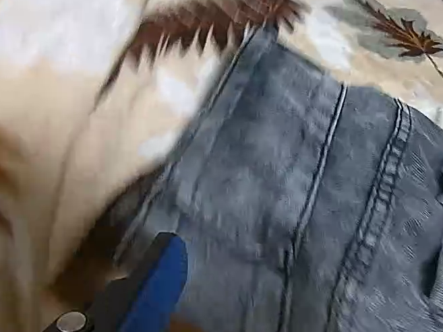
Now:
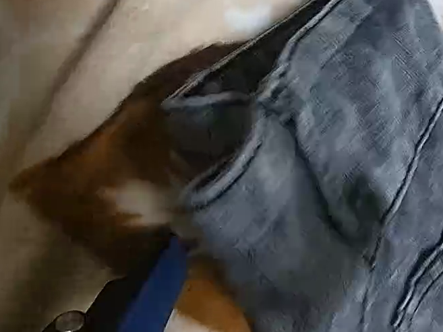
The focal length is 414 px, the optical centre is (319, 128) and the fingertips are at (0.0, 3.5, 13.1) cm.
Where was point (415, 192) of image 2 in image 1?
[323, 206]
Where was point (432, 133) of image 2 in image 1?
[329, 155]
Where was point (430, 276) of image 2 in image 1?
[361, 263]
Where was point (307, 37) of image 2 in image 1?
[193, 140]
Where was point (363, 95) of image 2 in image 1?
[247, 159]
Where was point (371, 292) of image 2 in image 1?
[294, 289]
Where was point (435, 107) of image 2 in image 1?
[324, 135]
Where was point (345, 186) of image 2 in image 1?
[252, 226]
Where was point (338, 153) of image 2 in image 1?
[237, 206]
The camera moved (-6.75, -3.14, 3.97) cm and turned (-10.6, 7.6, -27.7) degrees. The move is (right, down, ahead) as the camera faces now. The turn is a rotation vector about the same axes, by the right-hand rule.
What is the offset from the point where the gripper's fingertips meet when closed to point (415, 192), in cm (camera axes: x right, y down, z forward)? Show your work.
Match in image 1: (323, 206)
Lens distortion: small
With the camera's turn undone = (323, 206) rotated by (10.6, -7.6, 27.7) degrees = (252, 112)
Parallax in x = 252 - 415 = -163 px
Pixels from centre = 252 - 319 = -67 px
Depth = (focal length · move right - pixels from centre · move ahead) / parallax = (414 · (-6.75) - (-67) · 3.97) / (-163) = (-2794.5 - (-265.99)) / (-163) = -2528.51 / (-163) = 15.5 cm
Right of the camera = (x - centre x) · depth / focal length = (415 - 319) · 15.5 / 414 = 3.6 cm
Down from the camera = (y - centre y) · depth / focal length = (192 - 128) · 15.5 / 414 = 2.4 cm
Offset = (right, down, depth) - fingertips = (3.6, 2.4, 15.5) - (0.0, 3.5, 13.1) = (3.6, -1.1, 2.4) cm
Between the fingers? no
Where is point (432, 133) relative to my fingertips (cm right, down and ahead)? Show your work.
Match in image 1: (329, 155)
Lens distortion: small
With the camera's turn undone = (329, 155) rotated by (10.6, -7.6, 27.7) degrees = (280, 69)
Parallax in x = 280 - 432 = -152 px
Pixels from centre = 280 - 319 = -39 px
Depth = (focal length · move right - pixels from centre · move ahead) / parallax = (414 · (-6.75) - (-39) · 3.97) / (-152) = (-2794.5 - (-154.83)) / (-152) = -2639.67 / (-152) = 17.4 cm
Right of the camera ≈ 4.9 cm
Down from the camera ≈ 0.2 cm
Offset = (right, down, depth) - fingertips = (4.9, 0.2, 17.4) - (0.0, 3.5, 13.1) = (4.9, -3.3, 4.3) cm
Between the fingers? no
